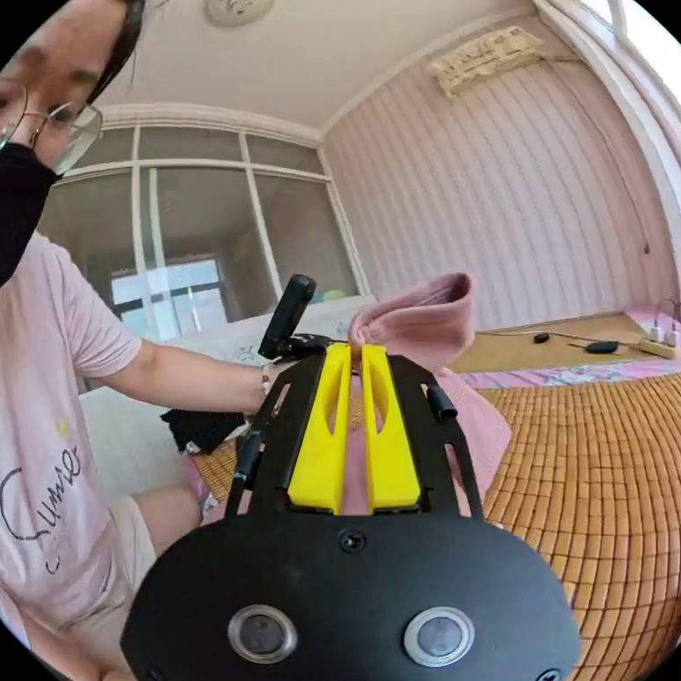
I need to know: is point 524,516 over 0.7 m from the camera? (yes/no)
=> no
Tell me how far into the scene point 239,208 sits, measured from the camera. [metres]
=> The z-distance from the camera to point 239,208 is 2.102 m.
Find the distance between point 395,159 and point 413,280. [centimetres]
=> distance from point 395,159 to point 413,280 is roughly 137.2 cm
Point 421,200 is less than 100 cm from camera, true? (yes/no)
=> no
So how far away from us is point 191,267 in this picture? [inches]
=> From where the picture was taken, point 191,267 is about 71.5 in away.
